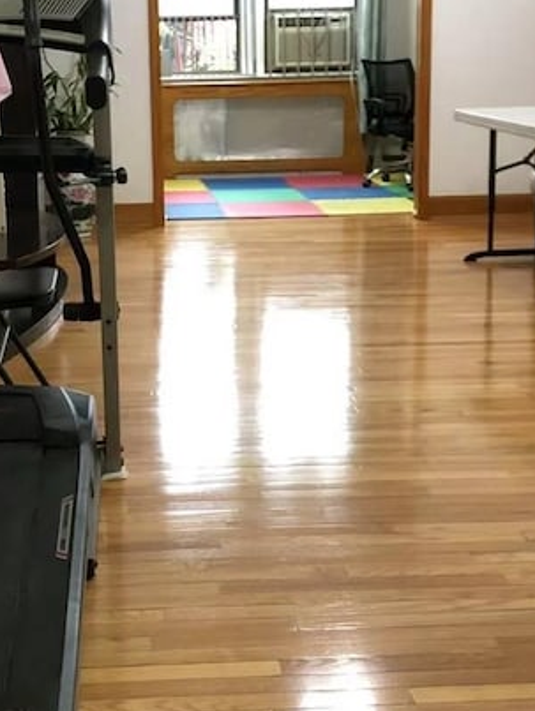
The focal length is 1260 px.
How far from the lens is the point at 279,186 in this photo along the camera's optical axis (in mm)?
9463

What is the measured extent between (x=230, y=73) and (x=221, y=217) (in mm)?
2530

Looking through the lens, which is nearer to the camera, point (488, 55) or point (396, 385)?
point (396, 385)

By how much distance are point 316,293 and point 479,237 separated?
5.54ft

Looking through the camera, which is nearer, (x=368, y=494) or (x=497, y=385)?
(x=368, y=494)

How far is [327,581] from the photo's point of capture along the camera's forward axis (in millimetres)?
2871

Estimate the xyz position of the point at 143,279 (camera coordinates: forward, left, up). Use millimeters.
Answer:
(6092, 598, 369)

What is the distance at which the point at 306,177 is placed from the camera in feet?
32.4

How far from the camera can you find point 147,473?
3529 mm

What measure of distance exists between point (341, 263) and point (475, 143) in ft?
5.67

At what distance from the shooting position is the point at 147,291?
5.82 metres

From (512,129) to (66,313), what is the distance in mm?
2993

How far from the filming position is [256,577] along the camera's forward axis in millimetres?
2887

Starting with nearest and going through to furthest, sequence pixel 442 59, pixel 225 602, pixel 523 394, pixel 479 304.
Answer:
pixel 225 602, pixel 523 394, pixel 479 304, pixel 442 59

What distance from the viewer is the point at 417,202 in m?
7.74

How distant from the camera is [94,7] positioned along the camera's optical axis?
289 cm

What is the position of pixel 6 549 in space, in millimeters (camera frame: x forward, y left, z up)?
(2441, 501, -370)

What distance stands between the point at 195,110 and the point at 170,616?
786 centimetres

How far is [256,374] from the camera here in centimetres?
451

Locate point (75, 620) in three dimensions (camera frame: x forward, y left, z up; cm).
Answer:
(220, 33, -45)

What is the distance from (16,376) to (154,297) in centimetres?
138

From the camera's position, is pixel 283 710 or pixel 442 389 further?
pixel 442 389

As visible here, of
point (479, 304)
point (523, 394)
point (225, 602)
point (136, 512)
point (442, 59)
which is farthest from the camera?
point (442, 59)
